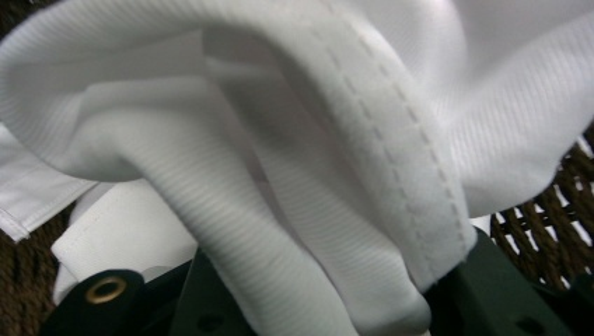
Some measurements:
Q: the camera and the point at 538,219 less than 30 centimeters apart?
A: Yes
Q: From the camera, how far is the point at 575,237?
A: 19.1 centimeters
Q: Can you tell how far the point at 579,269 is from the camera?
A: 18.4 centimeters
